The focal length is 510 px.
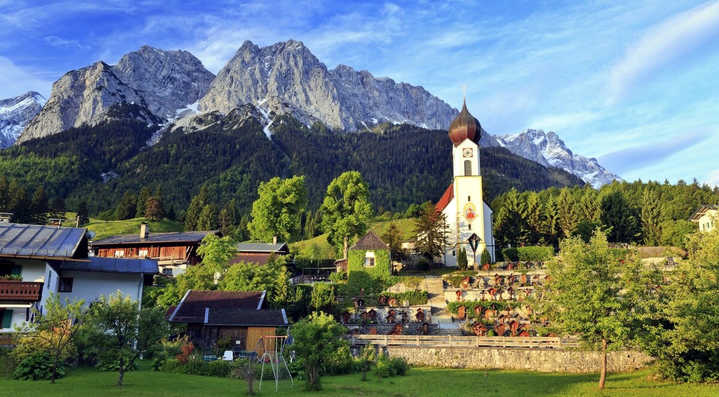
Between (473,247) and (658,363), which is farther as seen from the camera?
(473,247)

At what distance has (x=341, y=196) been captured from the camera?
7462 centimetres

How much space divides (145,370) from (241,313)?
8.33m

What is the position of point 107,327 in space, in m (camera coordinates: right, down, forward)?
(-10.39, 5.34, 21.19)

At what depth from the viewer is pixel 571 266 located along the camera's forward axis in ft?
81.6

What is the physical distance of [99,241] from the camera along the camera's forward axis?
6319 cm

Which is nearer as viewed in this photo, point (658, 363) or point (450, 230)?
point (658, 363)

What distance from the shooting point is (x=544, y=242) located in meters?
71.4

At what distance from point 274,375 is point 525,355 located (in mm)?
14967

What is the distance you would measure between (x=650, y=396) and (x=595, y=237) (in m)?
7.49

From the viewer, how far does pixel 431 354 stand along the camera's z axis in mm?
31797

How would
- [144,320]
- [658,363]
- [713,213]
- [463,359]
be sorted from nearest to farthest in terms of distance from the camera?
[144,320] < [658,363] < [463,359] < [713,213]

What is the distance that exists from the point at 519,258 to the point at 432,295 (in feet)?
63.4

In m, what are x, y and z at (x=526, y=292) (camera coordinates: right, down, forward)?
(13.99, 7.86, 42.91)

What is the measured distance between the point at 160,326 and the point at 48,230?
13753 millimetres

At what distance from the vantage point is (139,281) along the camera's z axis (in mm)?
34562

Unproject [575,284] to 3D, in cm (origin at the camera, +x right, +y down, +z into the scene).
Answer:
(1028, 411, 2444)

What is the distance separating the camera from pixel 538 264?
5288cm

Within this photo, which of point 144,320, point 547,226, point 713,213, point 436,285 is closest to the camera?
point 144,320

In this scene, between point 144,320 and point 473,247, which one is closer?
point 144,320

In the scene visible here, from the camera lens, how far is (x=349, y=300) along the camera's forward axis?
141ft

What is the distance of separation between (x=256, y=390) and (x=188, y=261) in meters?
38.4

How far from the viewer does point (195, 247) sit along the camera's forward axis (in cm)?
5750
